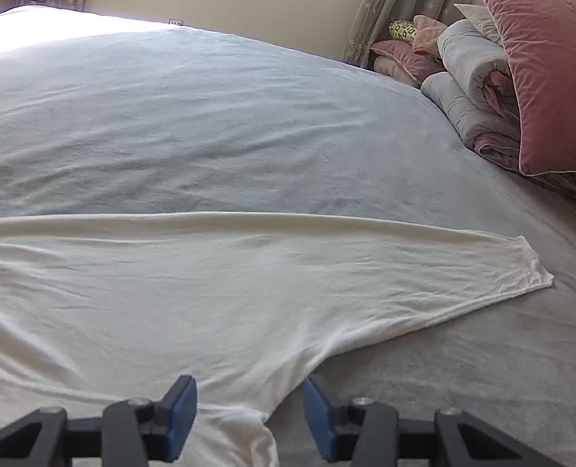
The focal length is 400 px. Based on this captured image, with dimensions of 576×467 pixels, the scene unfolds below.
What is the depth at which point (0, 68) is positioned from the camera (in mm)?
571

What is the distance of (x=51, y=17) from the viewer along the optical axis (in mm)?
1006

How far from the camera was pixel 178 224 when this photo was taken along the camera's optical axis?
321 millimetres

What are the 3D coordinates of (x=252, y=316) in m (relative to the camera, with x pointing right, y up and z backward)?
(-0.024, -0.055, -0.265)

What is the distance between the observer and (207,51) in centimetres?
95.1

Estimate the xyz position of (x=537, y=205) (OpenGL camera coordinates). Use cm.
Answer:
(53.2, 7.7, -74.4)

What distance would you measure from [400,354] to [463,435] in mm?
203

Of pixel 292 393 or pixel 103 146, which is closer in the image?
pixel 292 393

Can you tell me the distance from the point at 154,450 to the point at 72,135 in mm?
412

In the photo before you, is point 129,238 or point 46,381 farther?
point 129,238

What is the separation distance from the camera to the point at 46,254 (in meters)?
0.251

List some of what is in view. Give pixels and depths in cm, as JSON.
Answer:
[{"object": "grey bed sheet", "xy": [144, 123], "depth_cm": 47.0}]

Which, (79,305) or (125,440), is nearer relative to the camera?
(125,440)

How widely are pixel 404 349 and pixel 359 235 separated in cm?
13.8

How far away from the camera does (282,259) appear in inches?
12.81

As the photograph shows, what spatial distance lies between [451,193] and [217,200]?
1.271 feet

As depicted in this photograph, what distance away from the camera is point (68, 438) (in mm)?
76

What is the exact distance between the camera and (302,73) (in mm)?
976
